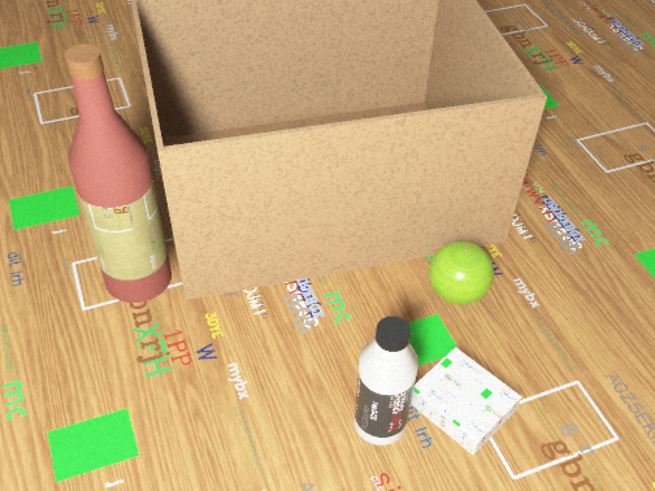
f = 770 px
The camera's distance to the bottle at (115, 187) comes out to 75.1 centimeters.
The spot at (372, 26) appears at a camera distance of 103.1 centimeters.
The estimated depth of the box at (464, 400) from the camera is 76.5 centimeters.
The spot at (361, 377) is at a depth of 69.9 centimeters.
The depth of the spot at (356, 33) is 103.2 centimeters.
A string stretched from the bottle at (115, 187) to the spot at (381, 196) would measure 28.0 centimeters.
